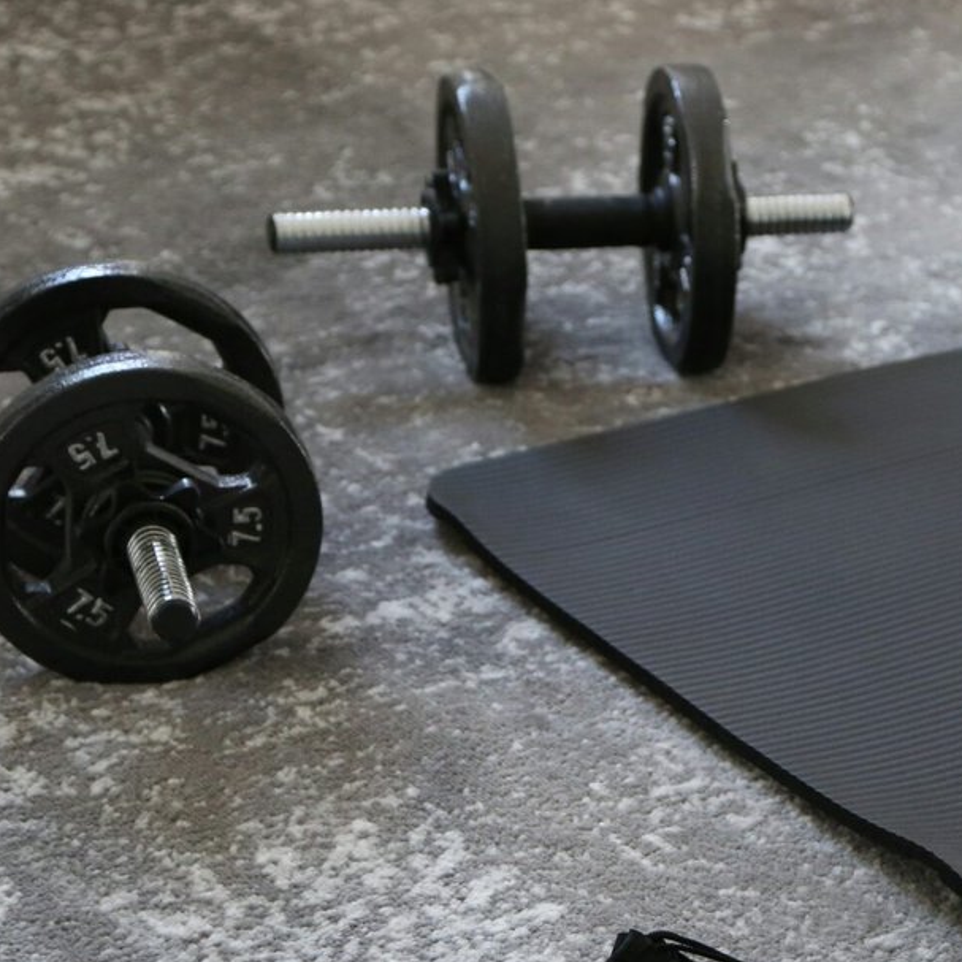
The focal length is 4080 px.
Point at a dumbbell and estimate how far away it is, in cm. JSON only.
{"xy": [515, 227], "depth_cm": 253.1}
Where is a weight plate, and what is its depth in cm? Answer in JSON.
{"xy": [129, 485], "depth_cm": 225.9}
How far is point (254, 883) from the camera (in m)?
2.18
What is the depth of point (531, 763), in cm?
227.6
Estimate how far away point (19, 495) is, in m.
2.25
